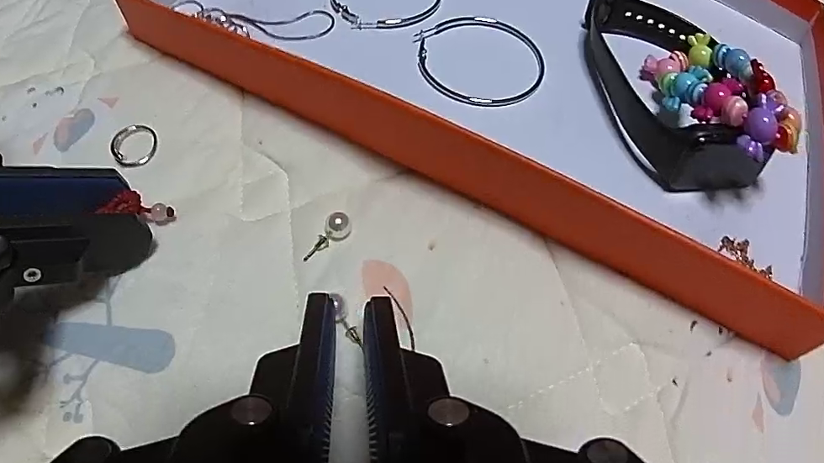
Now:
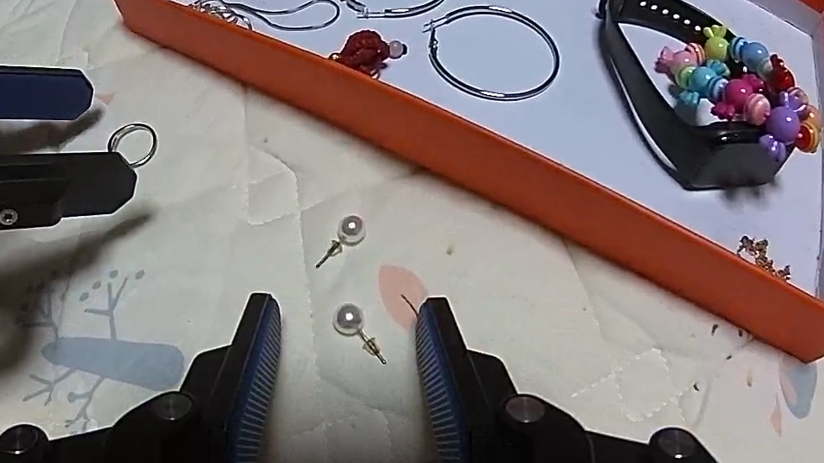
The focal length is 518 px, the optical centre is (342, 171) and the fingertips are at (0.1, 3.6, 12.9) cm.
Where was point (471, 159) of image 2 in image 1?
[456, 161]
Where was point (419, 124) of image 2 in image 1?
[407, 128]
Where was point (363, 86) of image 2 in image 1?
[355, 93]
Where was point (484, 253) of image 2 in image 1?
[466, 249]
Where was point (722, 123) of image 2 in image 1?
[700, 125]
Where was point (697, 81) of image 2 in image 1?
[678, 87]
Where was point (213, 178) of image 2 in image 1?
[209, 178]
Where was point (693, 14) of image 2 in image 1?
[677, 23]
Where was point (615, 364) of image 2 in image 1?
[592, 358]
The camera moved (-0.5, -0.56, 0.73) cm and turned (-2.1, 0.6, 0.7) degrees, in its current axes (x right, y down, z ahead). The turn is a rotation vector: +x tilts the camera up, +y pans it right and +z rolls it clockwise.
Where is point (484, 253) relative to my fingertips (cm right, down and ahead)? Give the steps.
Match in image 1: (466, 249)
Lens distortion: small
With the camera's turn undone = (466, 249) rotated by (2.1, -0.6, -0.7) degrees = (461, 228)
Disparity in y = 228 − 253 = -25 px
Pixels from centre = 228 − 171 = 57 px
Depth = (focal length × move down − pixels from centre × move ahead) ÷ disparity = (518 × (-0.56) − 57 × 0.73) ÷ (-25) = (-290.08 − 41.61) ÷ (-25) = -331.69 ÷ (-25) = 13.3 cm
Right of the camera ≈ 3.8 cm
Down from the camera ≈ 2.2 cm
Offset = (right, down, depth) − fingertips = (3.8, 2.2, 13.3) − (0.1, 3.6, 12.9) = (3.7, -1.4, 0.4) cm
If I closed now, would that point be between the fingertips? maybe
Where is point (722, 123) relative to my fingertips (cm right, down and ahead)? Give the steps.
Match in image 1: (700, 125)
Lens distortion: too large to triangulate
Estimated depth ≈ 12.3 cm
Right of the camera ≈ 11.3 cm
Down from the camera ≈ -1.5 cm
Offset = (right, down, depth) − fingertips = (11.3, -1.5, 12.3) − (0.1, 3.6, 12.9) = (11.2, -5.1, -0.6) cm
If I closed now, would that point be between the fingertips? no
